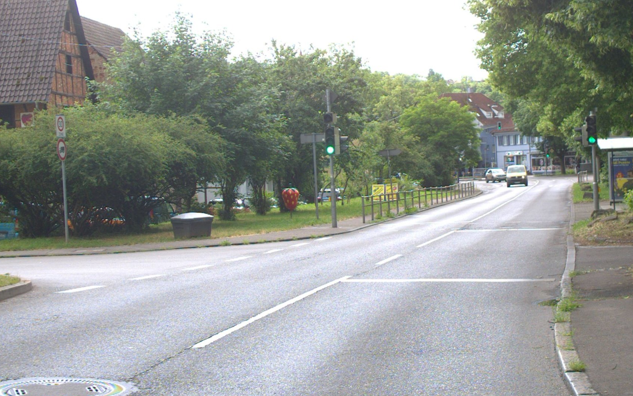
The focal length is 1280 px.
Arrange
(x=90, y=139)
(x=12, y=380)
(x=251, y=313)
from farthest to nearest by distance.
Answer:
(x=90, y=139) → (x=251, y=313) → (x=12, y=380)

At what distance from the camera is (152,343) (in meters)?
12.2

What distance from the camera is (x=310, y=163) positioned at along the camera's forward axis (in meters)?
54.0

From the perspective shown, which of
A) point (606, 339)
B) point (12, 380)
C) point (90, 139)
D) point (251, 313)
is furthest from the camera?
point (90, 139)

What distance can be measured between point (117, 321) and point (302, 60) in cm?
4187

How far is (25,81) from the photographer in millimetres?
57003

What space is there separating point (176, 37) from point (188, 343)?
3321 cm

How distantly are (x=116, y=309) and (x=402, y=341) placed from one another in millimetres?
4856

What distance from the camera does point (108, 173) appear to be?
113ft

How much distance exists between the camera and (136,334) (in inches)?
510

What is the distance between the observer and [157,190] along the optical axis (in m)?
36.4

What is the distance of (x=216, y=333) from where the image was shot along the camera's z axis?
1316 centimetres

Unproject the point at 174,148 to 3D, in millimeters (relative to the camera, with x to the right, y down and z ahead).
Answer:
(-3956, -1355, 35402)

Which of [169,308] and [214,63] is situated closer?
[169,308]

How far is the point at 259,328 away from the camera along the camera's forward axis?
13566 mm

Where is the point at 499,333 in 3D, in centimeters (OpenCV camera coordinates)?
(189, 139, 1317)

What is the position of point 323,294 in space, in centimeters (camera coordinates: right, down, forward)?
(10, 136, 1808)

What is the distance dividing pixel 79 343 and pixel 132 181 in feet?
75.6

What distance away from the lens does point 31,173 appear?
3530 cm

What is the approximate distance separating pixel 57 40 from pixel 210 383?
5050cm

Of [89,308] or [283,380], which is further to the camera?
[89,308]

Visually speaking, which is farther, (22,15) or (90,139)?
(22,15)

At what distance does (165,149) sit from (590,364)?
2721 cm
